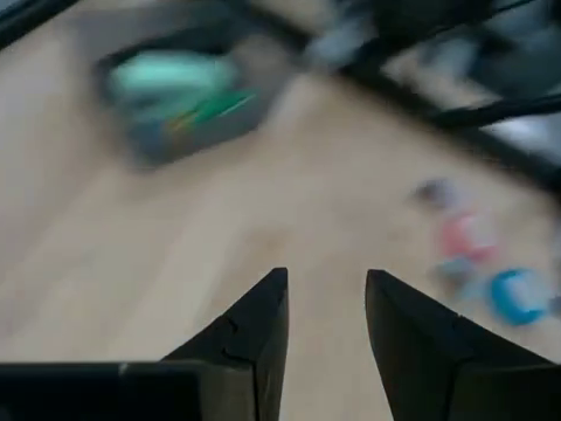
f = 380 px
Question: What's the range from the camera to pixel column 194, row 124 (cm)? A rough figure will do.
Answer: 36 cm

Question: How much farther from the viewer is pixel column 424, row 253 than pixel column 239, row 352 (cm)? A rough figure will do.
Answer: 36 cm

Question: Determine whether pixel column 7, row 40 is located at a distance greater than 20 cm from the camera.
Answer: Yes

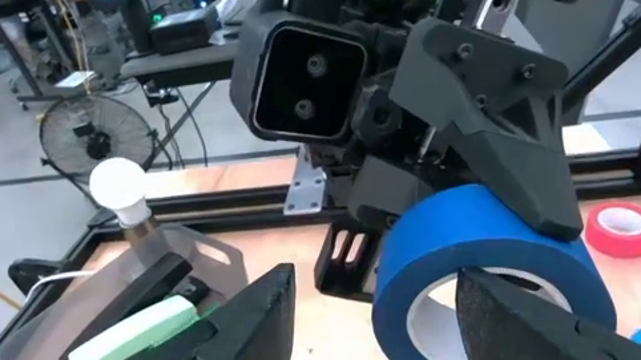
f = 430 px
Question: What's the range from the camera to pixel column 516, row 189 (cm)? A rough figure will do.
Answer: 11 cm

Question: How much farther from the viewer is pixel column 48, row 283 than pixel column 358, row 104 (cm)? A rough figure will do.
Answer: 36 cm

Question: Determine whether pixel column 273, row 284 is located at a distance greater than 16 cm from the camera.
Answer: No

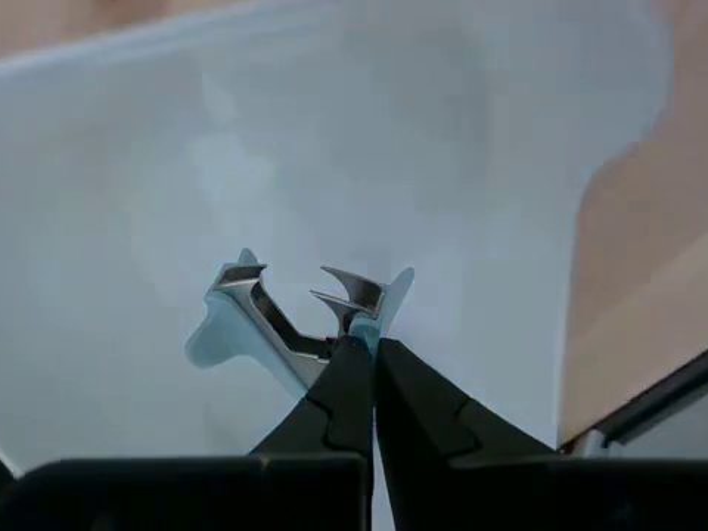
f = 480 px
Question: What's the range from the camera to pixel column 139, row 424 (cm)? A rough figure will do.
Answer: 23 cm

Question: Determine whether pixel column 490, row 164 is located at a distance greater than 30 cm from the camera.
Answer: No

